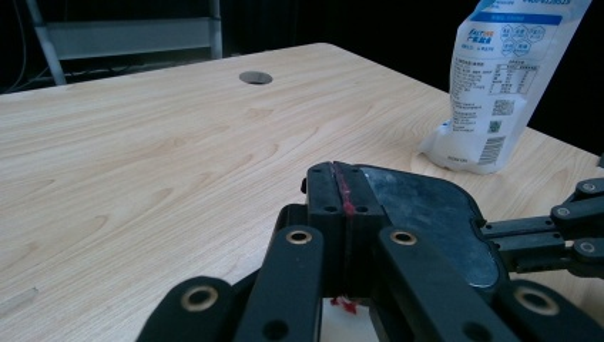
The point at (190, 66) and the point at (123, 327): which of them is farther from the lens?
The point at (190, 66)
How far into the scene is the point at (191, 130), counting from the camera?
Around 32.7 centimetres
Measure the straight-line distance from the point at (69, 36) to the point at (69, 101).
Around 125.8 centimetres
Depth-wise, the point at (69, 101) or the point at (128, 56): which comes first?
The point at (69, 101)
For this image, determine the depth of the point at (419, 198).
Around 15.0 centimetres
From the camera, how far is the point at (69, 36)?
Around 126.3 centimetres
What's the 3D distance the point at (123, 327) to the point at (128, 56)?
Around 163.5 centimetres
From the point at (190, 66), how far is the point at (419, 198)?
Around 41.5 centimetres
